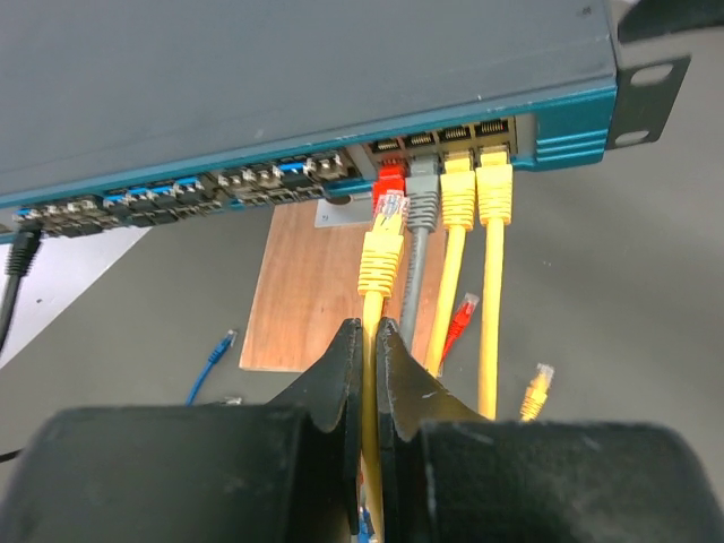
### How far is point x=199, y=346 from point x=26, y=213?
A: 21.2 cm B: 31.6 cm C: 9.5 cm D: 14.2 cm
B

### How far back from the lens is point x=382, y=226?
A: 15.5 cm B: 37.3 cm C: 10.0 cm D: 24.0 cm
A

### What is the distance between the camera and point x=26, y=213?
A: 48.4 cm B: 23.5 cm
B

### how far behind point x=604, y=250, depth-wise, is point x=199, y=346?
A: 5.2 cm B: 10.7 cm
B

